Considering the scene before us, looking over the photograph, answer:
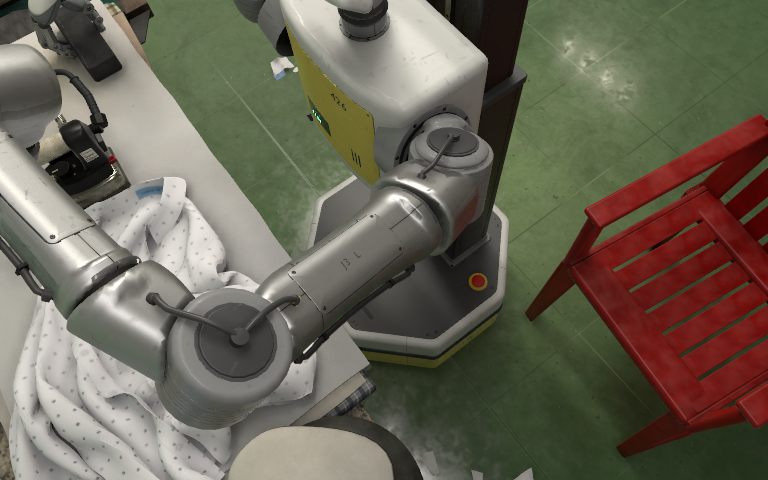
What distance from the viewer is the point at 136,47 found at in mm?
1194

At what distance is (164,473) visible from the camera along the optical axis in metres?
0.847

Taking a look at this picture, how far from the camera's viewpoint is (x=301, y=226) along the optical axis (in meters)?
1.892

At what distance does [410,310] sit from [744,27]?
166.2cm

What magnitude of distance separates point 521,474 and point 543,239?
686 millimetres

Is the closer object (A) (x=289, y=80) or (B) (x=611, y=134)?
(B) (x=611, y=134)

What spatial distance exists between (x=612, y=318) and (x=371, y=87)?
32.48 inches

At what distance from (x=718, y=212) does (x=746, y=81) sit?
0.927 metres

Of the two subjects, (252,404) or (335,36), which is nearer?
(252,404)

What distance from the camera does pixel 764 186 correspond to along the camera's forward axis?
1.280 m

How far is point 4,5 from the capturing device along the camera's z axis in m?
1.297

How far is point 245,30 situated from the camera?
2.238 metres

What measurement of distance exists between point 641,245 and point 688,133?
81.3 centimetres

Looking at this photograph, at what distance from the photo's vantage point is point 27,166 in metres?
0.500

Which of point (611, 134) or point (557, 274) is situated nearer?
point (557, 274)

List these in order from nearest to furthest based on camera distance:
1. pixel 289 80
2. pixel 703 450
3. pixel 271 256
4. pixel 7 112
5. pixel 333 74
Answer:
pixel 7 112
pixel 333 74
pixel 271 256
pixel 703 450
pixel 289 80

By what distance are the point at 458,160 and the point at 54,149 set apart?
2.127 feet

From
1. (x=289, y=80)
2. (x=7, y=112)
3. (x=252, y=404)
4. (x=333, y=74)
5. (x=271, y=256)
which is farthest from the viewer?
(x=289, y=80)

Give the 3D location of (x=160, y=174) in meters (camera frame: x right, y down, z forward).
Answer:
(-0.396, -0.116, 1.055)

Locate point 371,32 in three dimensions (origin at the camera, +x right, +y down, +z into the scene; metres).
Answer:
(-0.016, -0.273, 0.784)

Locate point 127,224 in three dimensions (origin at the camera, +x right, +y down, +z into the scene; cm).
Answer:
(-43.7, -2.6, 101.5)

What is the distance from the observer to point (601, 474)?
5.099 ft

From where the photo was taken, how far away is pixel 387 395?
1.664 m
